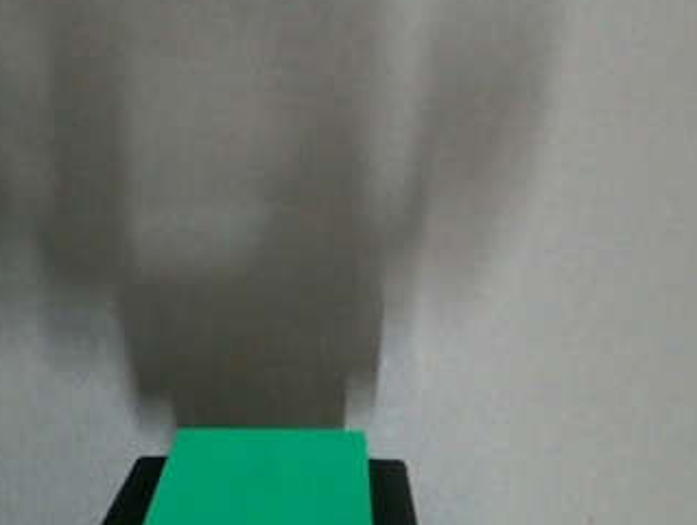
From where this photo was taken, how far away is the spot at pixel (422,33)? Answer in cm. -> 15.0
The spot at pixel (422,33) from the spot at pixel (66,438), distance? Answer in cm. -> 10.7
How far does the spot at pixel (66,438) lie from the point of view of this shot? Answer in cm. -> 17.3
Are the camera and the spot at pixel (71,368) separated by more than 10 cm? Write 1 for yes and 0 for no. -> 1
